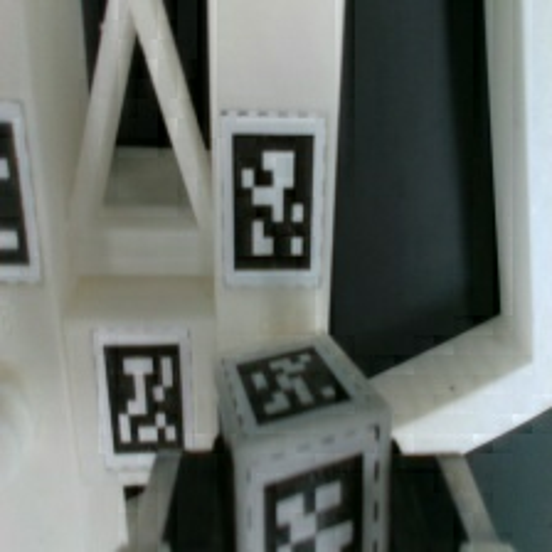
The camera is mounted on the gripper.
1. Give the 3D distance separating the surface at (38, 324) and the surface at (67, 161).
2.4 cm
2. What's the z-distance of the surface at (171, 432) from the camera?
10.6 cm
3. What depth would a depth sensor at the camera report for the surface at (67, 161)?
9.9 cm
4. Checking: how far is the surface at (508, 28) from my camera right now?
17.1 cm
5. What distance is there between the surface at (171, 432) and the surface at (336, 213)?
12.2 cm
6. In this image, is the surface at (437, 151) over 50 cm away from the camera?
no
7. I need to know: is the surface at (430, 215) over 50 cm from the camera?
no
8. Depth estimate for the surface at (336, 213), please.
20.5 cm
